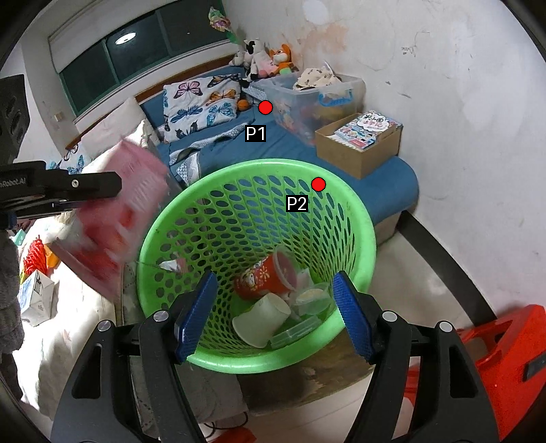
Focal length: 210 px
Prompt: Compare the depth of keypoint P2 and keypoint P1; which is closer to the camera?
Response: Keypoint P2.

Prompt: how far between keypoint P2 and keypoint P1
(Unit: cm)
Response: 121.2 centimetres.

